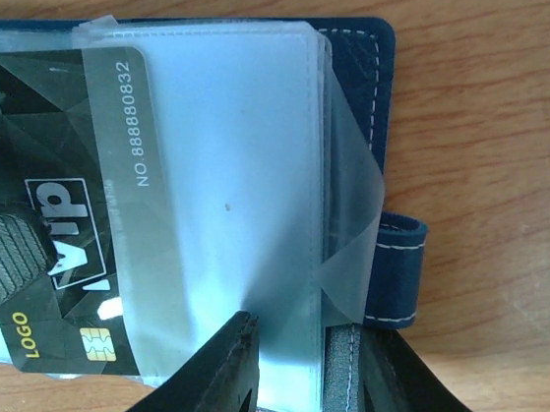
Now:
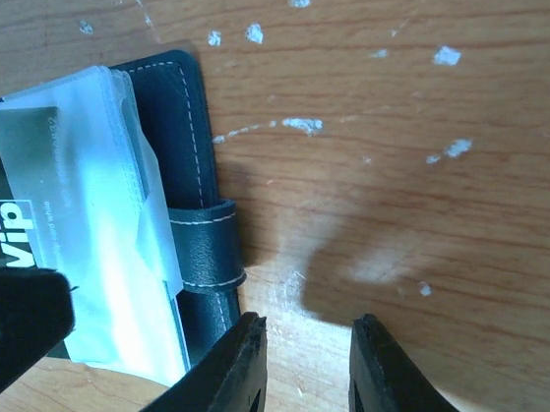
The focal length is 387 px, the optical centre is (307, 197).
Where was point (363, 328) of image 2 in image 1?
on the gripper
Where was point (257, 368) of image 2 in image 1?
on the gripper
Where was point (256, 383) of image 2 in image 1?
on the gripper
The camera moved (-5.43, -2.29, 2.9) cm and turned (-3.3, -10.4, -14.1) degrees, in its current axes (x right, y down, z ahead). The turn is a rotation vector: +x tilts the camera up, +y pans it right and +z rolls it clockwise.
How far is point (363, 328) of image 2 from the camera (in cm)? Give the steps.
In image 1: it moves with the camera, so can't triangulate
Estimated depth ≈ 8.1 cm
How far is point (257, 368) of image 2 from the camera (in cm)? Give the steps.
In image 1: it moves with the camera, so can't triangulate
Estimated depth ≈ 8.1 cm
